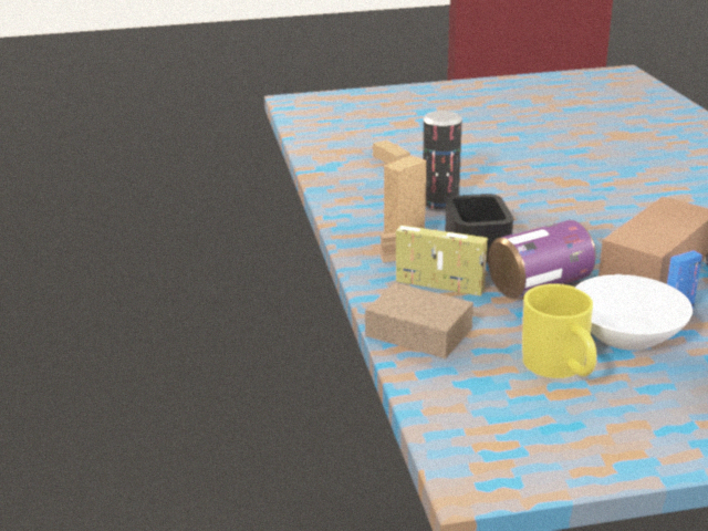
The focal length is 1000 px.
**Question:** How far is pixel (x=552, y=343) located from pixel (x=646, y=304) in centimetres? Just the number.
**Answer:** 18.3

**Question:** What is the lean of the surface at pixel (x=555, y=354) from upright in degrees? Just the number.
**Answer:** 3

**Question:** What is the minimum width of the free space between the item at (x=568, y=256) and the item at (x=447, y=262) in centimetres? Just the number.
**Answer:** 1.0

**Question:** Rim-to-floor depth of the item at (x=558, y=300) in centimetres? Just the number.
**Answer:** 6.7

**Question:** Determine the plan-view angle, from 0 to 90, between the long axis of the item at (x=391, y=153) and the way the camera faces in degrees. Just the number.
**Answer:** 31

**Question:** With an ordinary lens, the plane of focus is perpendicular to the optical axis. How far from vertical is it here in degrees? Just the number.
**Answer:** 28

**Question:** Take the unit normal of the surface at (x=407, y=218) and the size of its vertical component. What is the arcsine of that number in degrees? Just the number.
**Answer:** 0

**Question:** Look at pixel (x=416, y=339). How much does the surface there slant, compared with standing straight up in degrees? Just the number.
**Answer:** 0

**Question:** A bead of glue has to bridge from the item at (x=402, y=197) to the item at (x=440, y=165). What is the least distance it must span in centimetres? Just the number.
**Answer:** 8.8

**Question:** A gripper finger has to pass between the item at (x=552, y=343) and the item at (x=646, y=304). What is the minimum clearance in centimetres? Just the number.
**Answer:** 0.7

